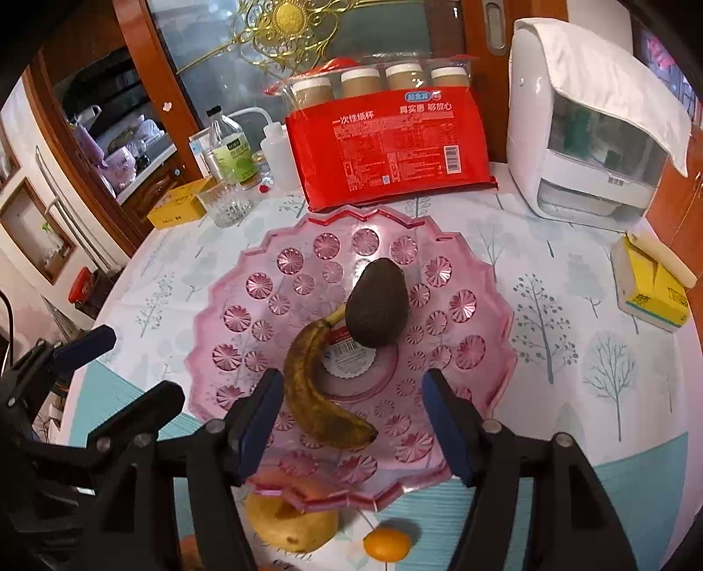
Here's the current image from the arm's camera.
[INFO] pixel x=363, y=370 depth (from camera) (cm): 24.4
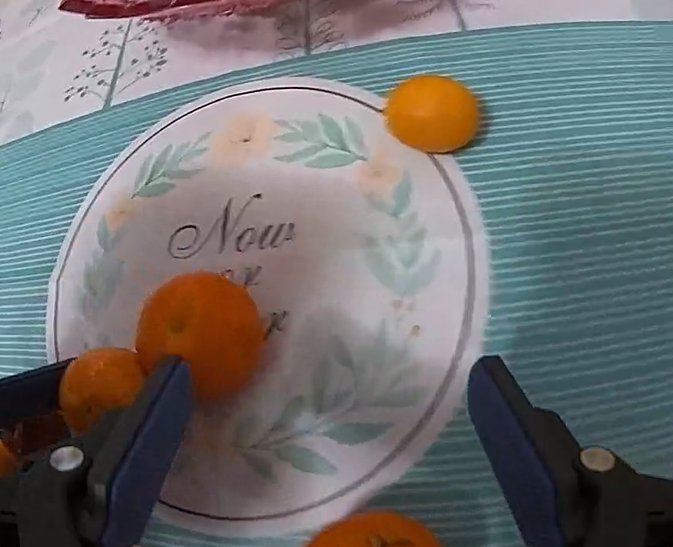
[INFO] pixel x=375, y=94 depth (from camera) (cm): 20.6
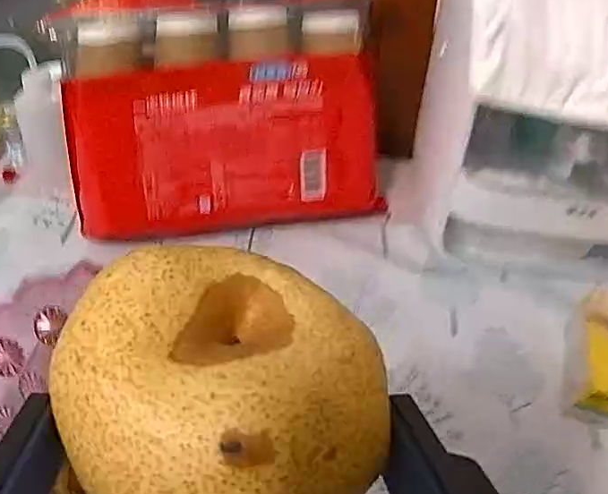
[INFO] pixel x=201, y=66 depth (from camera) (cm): 43.4
